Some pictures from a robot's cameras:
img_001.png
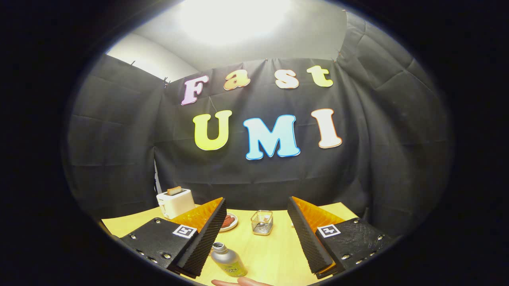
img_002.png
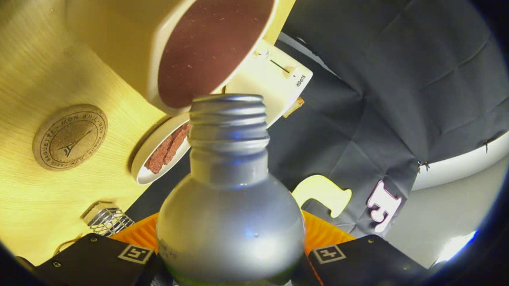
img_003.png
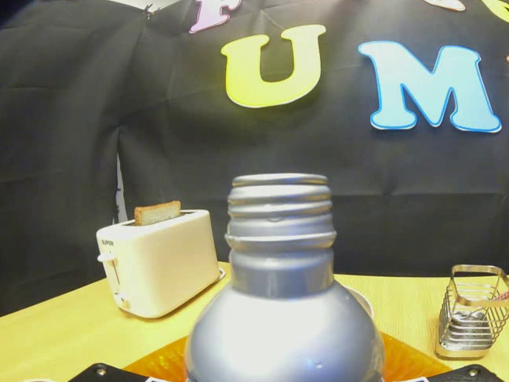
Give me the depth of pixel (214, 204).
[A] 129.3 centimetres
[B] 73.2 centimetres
[B] 73.2 centimetres
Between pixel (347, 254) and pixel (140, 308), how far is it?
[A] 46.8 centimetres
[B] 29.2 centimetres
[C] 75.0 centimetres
[A] 46.8 centimetres
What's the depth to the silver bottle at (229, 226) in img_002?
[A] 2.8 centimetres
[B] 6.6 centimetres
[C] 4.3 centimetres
[B] 6.6 centimetres
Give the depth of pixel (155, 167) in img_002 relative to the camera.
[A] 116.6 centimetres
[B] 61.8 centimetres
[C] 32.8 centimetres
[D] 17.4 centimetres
[C] 32.8 centimetres
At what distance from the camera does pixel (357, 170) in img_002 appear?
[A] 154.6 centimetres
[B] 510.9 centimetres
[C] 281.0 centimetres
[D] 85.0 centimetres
[D] 85.0 centimetres
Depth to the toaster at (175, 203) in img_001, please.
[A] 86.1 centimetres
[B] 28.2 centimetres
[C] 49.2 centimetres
[C] 49.2 centimetres
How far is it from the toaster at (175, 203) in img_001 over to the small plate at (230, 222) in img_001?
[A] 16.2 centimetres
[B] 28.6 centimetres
[B] 28.6 centimetres
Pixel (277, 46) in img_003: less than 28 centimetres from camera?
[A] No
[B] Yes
[A] No
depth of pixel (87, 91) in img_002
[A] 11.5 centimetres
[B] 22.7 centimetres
[A] 11.5 centimetres
